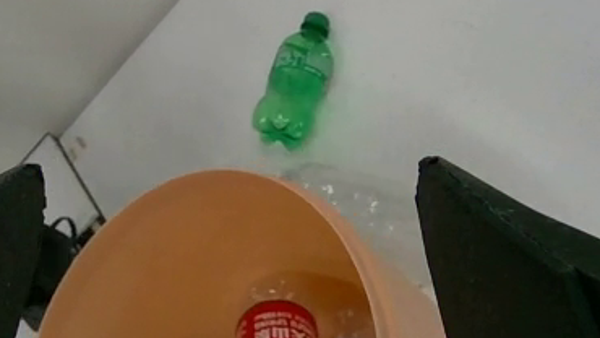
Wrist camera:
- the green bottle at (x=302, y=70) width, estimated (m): 0.06
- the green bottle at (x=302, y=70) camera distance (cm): 65
